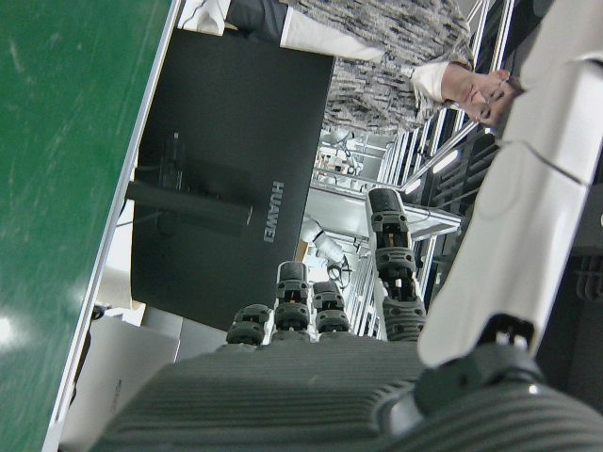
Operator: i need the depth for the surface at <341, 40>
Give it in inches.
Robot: 58.4 inches
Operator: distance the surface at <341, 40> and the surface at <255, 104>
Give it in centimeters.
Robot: 90.8 centimeters
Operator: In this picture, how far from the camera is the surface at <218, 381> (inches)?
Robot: 4.0 inches
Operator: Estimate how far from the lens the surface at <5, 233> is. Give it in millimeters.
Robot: 248 millimeters
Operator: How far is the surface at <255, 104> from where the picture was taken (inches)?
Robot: 28.2 inches
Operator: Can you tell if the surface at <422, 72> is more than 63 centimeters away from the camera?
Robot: Yes
